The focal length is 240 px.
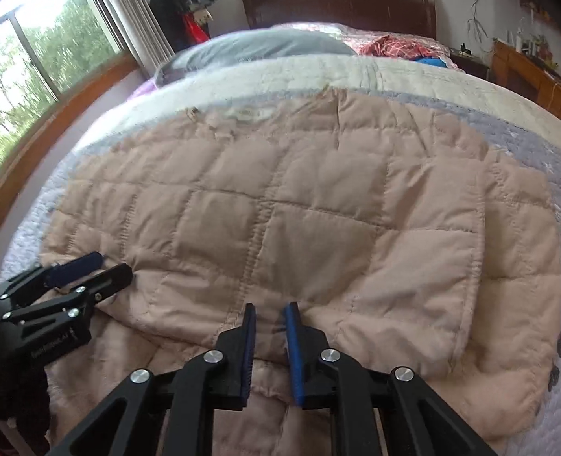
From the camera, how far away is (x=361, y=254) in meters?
0.14

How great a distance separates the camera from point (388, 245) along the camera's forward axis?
14.0 cm

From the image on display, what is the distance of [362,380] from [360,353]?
52mm

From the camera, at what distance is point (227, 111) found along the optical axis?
28.4cm

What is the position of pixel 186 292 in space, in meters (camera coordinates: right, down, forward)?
(-0.064, 0.043, 0.153)

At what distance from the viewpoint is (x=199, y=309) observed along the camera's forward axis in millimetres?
145

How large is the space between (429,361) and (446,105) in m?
0.29

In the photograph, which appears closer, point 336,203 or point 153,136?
point 336,203

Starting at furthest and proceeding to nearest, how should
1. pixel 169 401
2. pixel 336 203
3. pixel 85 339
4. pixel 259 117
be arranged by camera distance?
pixel 259 117
pixel 336 203
pixel 85 339
pixel 169 401

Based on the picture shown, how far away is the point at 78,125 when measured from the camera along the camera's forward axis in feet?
3.36

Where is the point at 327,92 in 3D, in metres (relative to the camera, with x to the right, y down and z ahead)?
(0.052, -0.147, 0.231)

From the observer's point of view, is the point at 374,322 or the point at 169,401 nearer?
the point at 169,401

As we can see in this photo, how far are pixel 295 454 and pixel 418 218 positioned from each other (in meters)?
0.16

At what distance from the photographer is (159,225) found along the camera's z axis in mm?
183

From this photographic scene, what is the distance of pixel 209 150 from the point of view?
22.3cm

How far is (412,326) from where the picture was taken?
0.352ft

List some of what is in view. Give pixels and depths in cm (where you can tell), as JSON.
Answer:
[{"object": "jacket", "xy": [310, 215], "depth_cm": 15.7}, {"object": "window", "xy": [15, 82]}]

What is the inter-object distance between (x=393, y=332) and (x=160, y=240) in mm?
174
